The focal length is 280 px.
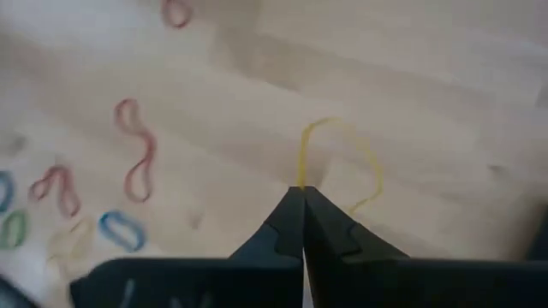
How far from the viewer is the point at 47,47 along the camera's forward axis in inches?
15.80

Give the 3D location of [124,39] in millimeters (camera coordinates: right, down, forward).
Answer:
(-189, -145, 354)

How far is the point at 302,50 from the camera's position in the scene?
0.921 ft

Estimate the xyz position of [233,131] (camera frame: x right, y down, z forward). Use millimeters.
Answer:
(-43, -24, 309)

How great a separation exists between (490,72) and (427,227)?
0.467ft

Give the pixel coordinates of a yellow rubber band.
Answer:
[370,168]

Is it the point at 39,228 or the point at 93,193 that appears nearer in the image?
the point at 93,193

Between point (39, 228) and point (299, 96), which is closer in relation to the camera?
point (299, 96)

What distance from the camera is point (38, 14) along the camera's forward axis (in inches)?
15.91

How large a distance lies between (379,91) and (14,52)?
53.3 cm

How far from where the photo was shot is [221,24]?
0.31 meters

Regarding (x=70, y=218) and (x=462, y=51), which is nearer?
(x=462, y=51)

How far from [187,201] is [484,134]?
1.008 feet

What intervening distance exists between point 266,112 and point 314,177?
0.09 meters

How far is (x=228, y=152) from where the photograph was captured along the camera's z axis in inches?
12.32

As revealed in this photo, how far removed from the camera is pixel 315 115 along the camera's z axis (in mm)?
280

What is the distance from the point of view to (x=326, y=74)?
0.899ft

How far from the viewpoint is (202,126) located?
322mm
